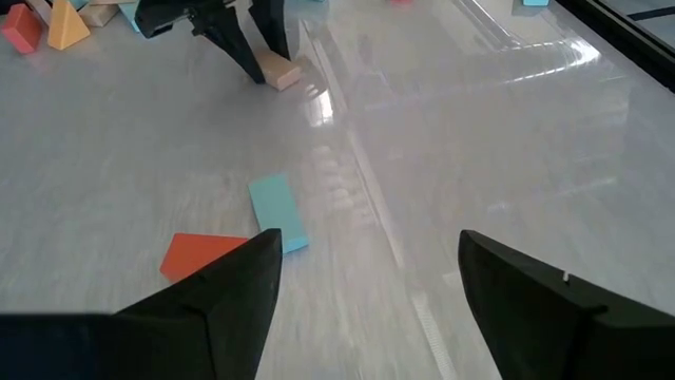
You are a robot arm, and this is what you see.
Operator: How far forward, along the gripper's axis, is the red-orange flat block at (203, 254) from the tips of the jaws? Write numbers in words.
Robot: four inches
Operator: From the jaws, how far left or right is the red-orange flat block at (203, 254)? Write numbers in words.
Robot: left by four inches
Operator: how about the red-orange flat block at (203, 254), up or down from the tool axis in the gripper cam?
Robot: down
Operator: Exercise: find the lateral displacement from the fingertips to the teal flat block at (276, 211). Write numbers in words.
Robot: left by two inches
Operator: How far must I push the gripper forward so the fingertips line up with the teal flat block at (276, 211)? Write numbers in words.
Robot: five inches
